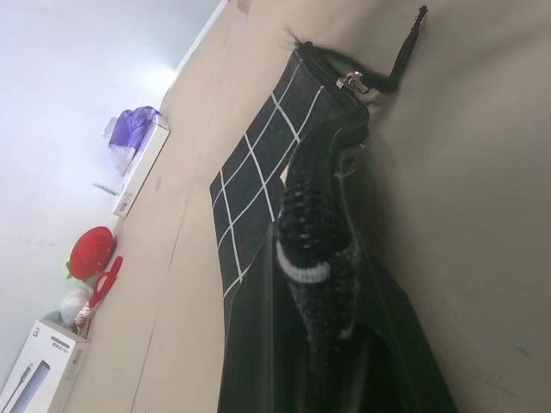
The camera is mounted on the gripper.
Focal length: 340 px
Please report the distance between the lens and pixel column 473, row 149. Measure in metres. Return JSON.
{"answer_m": 0.103}
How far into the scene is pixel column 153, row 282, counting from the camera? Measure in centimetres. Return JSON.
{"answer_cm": 31.9}
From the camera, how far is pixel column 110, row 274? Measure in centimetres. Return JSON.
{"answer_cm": 46.3}
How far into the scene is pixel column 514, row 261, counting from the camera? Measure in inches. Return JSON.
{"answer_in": 3.3}
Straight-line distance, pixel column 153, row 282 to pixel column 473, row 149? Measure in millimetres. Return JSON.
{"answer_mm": 291}
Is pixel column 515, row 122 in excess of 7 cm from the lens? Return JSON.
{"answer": true}
